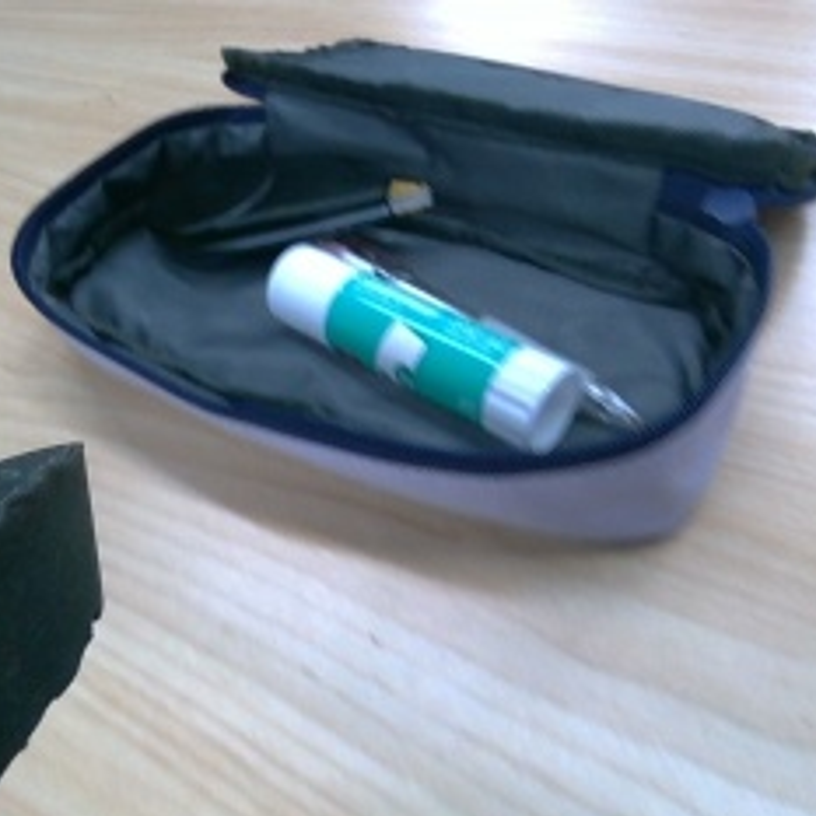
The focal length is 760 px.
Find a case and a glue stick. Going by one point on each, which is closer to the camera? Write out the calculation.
Case: at (541, 502), depth ≈ 17.7 cm
Glue stick: at (425, 348), depth ≈ 20.4 cm
Depths: 17.7 < 20.4
Answer: case
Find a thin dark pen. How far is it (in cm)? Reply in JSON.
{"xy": [313, 211], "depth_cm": 26.7}
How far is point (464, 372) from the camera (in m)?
0.198
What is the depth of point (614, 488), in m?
0.171
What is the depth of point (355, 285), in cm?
22.0
